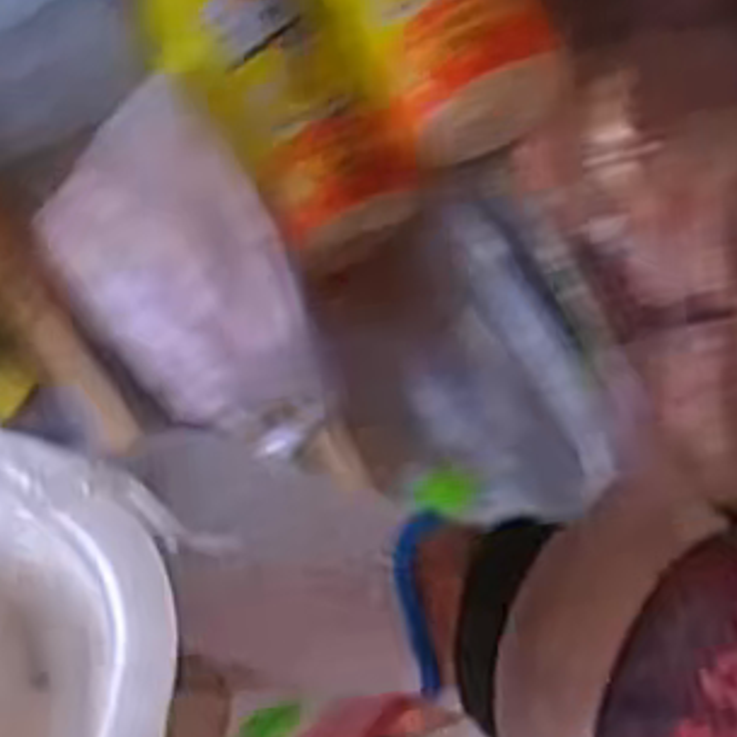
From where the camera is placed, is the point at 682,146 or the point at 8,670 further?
the point at 682,146

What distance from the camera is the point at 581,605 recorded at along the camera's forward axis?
1.278 feet

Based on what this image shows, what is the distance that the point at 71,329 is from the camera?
743mm

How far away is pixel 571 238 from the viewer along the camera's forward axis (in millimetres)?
808

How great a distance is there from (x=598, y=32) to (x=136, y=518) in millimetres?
544

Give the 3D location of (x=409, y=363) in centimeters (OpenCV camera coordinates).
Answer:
(2.1, -0.2, 81.6)

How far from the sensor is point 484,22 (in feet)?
2.479

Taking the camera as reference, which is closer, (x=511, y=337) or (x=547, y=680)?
(x=547, y=680)

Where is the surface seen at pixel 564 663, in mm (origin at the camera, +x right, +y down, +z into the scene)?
(49, 74, 390)

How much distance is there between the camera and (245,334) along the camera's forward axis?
2.404 ft

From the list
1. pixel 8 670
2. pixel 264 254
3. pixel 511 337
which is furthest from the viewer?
pixel 511 337

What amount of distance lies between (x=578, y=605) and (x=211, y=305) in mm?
375

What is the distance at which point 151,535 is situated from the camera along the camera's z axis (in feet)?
1.019

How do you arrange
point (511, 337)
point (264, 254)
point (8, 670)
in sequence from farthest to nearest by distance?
point (511, 337) > point (264, 254) > point (8, 670)

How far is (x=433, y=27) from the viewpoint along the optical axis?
0.761 meters

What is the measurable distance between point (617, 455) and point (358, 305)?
0.151m

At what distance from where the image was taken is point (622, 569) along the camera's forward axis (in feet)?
1.283

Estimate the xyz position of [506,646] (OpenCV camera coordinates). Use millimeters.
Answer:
(35, 71, 397)

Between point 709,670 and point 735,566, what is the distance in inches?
1.05

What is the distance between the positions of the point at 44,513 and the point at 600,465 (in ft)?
1.652

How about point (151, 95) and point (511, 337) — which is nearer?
point (151, 95)

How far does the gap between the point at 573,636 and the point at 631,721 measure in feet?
0.081

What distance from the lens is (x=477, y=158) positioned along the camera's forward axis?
0.814 metres
